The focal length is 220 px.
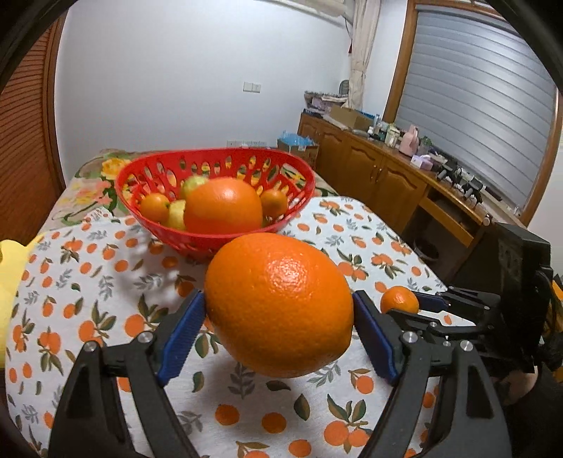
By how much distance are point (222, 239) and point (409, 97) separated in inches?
81.84

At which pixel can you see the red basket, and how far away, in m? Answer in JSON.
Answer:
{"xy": [215, 243], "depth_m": 0.180}

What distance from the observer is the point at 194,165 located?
34.4 cm

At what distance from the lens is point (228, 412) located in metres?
0.133

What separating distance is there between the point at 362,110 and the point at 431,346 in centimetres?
230.7

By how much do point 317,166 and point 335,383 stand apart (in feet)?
6.593

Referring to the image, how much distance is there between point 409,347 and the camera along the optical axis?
6.4 centimetres

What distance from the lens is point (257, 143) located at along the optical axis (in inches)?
84.68

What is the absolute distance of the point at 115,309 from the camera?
0.178 m

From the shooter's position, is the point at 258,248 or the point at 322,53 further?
the point at 322,53

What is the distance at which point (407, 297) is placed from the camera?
179 millimetres

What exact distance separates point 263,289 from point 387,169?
4.925 ft

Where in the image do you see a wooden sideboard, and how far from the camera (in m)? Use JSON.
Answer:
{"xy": [380, 176], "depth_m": 1.367}

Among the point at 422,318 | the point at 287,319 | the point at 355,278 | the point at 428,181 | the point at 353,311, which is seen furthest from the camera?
the point at 428,181

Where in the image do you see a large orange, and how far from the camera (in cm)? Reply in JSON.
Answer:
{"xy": [280, 305], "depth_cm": 8.6}

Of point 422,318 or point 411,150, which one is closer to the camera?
point 422,318

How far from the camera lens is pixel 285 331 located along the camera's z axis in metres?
0.083

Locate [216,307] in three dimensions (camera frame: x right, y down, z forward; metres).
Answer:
(-0.030, 0.035, 0.096)

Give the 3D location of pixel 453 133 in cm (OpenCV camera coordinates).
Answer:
(132.1, -76.9, 111.6)

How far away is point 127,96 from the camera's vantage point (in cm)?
125.2
